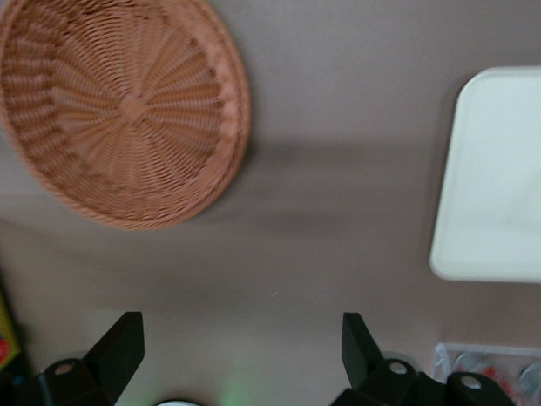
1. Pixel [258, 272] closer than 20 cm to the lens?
no
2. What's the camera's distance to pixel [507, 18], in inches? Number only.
14.2
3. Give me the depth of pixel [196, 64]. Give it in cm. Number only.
39.5
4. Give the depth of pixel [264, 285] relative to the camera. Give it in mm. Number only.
506
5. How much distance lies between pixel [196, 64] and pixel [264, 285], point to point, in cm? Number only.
31.5
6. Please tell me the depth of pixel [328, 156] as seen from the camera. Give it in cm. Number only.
43.0
